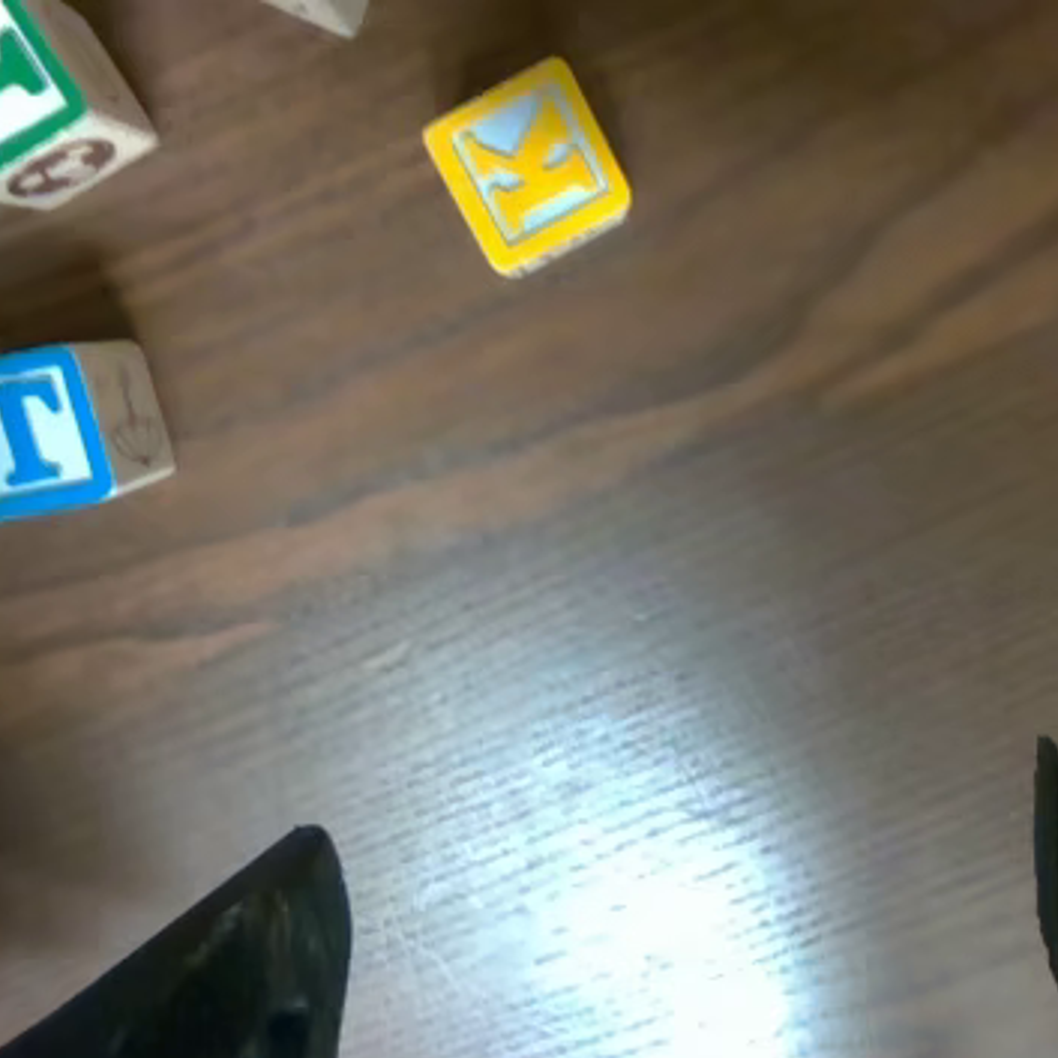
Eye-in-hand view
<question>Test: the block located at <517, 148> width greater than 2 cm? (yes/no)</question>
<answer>Yes</answer>
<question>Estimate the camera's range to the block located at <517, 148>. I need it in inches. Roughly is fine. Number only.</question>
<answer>7</answer>
